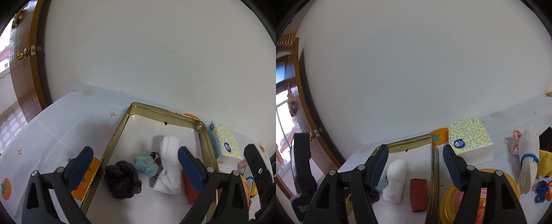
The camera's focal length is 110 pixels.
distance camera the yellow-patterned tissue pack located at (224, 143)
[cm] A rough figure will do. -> 18 centimetres
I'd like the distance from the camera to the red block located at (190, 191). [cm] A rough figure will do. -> 13 centimetres
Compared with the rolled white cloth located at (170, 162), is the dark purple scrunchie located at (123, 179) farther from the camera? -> Nope
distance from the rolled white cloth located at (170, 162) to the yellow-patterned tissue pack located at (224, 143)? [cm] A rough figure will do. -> 16 centimetres
